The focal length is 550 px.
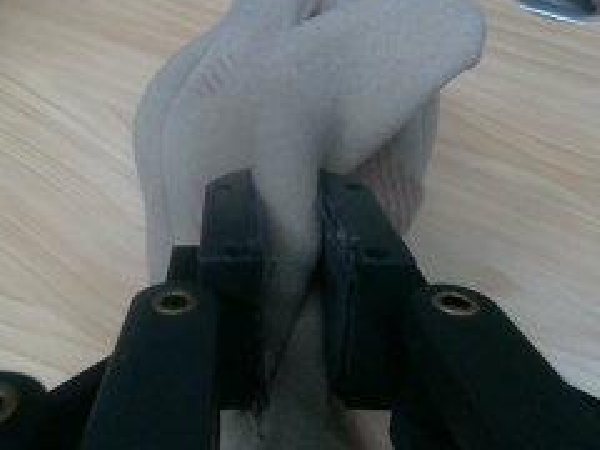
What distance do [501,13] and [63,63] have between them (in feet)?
0.73

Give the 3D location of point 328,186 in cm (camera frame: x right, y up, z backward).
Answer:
(0.5, 0.7, -9.9)

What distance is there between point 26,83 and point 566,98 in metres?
0.26

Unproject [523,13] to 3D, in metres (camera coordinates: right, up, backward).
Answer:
(0.109, 0.104, -0.277)

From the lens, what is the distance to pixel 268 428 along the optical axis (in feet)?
0.27

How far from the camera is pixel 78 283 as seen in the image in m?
0.21

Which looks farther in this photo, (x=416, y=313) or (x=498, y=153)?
(x=498, y=153)

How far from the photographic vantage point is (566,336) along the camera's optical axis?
0.20 meters

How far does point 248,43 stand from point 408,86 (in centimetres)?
3.9

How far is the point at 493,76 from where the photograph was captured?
25.9cm

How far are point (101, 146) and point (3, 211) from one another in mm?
52

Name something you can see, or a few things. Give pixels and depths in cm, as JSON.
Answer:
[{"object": "beige glove", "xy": [326, 83], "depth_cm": 10.2}]

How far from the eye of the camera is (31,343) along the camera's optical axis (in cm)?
20.1

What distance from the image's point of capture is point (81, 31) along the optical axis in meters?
0.28

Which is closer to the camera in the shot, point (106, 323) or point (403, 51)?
point (403, 51)

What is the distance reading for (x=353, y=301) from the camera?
7.7 centimetres

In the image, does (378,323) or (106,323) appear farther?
(106,323)

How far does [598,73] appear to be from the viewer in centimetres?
25.8
